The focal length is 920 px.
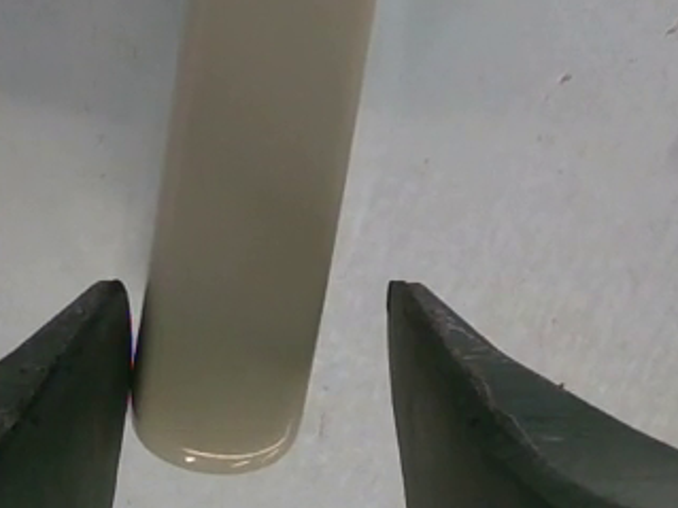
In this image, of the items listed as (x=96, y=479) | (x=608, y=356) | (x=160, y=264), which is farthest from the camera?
(x=608, y=356)

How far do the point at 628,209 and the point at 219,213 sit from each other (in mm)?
100

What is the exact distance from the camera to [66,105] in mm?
175

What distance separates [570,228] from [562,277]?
0.037ft

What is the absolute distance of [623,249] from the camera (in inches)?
7.90

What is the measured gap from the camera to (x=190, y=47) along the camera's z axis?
13.0 centimetres

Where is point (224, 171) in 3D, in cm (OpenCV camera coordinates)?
(-1.7, -1.2, 13.3)

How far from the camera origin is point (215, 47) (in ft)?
0.423

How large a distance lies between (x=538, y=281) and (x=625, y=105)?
0.136 feet

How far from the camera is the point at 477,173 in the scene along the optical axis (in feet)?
0.624

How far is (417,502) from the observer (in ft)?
0.404

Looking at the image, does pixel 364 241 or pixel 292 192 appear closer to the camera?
pixel 292 192

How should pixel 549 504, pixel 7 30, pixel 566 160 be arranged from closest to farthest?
pixel 549 504, pixel 7 30, pixel 566 160

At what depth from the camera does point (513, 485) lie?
0.076 metres

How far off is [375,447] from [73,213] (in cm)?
8.8

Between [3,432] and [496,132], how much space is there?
127 mm

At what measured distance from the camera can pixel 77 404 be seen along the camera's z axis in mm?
105

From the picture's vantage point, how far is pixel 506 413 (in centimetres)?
9.3

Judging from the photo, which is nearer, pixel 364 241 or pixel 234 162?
pixel 234 162

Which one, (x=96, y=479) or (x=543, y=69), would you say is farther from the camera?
(x=543, y=69)

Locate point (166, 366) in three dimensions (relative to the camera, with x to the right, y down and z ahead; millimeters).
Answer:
(-27, 17, 139)

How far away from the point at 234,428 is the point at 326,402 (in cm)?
6.7

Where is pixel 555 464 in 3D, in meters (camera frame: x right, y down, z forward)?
(0.018, 0.017, 0.078)
